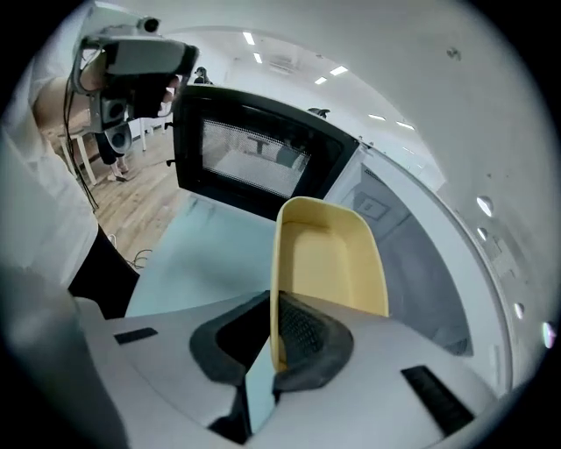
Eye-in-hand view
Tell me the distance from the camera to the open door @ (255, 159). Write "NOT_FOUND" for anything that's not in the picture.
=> 0.25 metres
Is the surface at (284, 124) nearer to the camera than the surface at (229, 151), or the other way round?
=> the surface at (284, 124)
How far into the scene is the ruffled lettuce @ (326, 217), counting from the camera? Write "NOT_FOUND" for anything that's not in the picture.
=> NOT_FOUND
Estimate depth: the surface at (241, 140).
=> 0.23 metres
